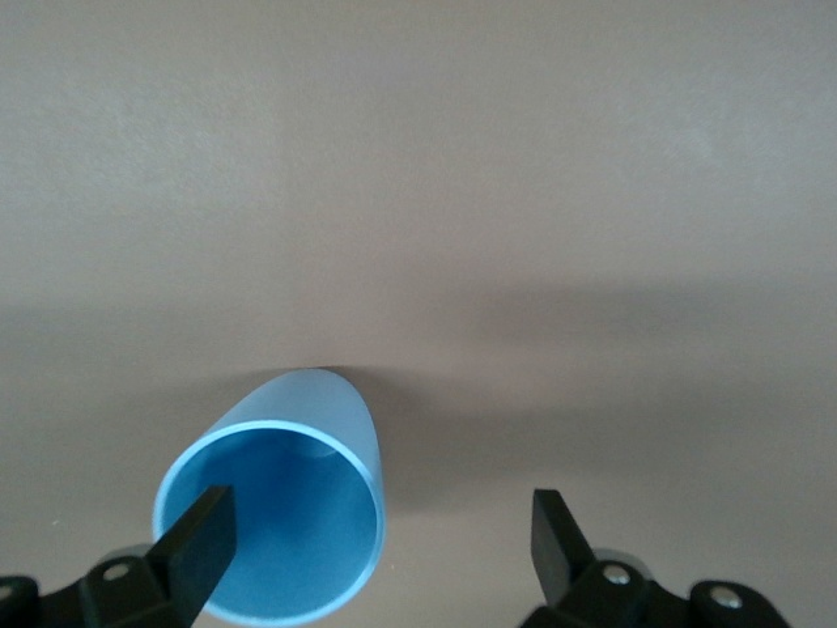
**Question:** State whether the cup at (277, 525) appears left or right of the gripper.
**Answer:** Left

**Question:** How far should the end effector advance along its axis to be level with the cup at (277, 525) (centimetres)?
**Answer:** 5.8 centimetres

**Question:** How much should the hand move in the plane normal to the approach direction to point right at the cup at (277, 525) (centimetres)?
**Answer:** 5.3 centimetres to the left, 4.1 centimetres down

